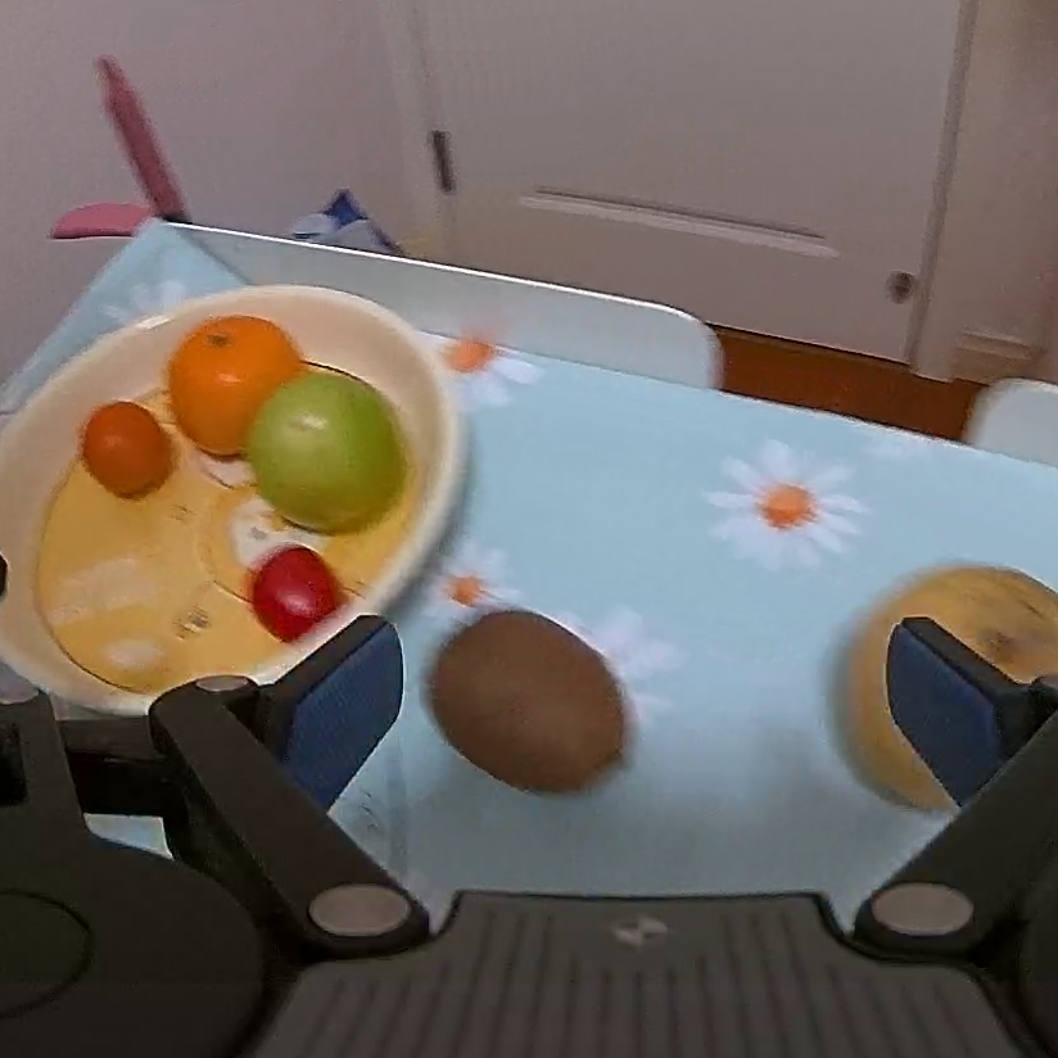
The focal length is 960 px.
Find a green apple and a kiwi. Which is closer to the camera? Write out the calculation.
Green apple: pixel (328, 442), depth ≈ 29.9 cm
Kiwi: pixel (528, 702), depth ≈ 25.1 cm
Comparison: 25.1 < 29.9
Closer: kiwi
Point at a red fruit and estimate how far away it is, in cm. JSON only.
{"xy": [292, 592], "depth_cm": 28.3}
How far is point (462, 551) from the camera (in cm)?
33.0
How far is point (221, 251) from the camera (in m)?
0.413
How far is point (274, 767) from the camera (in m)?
0.076
